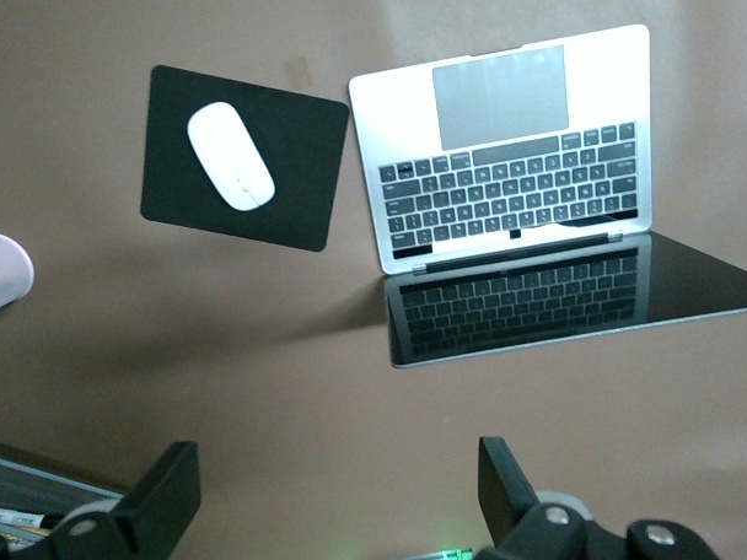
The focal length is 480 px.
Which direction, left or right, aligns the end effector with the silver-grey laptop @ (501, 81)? The silver-grey laptop @ (501, 81)? right.
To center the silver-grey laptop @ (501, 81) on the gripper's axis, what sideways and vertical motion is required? Go 14.1 centimeters to the right and 22.4 centimeters up.
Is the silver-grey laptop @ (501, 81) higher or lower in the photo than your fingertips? In the photo, the silver-grey laptop @ (501, 81) appears higher than the fingertips.
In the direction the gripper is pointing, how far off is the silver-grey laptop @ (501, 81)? Looks like 33.3 centimeters.
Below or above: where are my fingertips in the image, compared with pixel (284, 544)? In the image, the fingertips are above pixel (284, 544).
